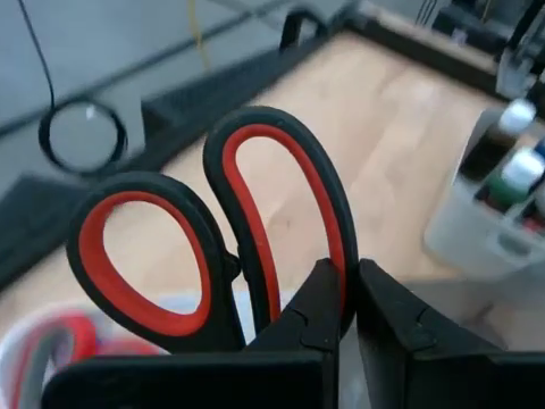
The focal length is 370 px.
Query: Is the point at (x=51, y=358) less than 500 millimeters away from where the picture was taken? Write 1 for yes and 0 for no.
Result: 1
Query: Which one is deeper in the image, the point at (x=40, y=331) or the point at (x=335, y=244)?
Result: the point at (x=40, y=331)
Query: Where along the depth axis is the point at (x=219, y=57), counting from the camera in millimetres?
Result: about 2138 millimeters
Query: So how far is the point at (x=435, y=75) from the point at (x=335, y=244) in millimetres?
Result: about 621 millimeters
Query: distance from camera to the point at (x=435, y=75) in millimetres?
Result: about 611 millimeters
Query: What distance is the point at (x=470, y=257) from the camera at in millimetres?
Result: about 305 millimeters
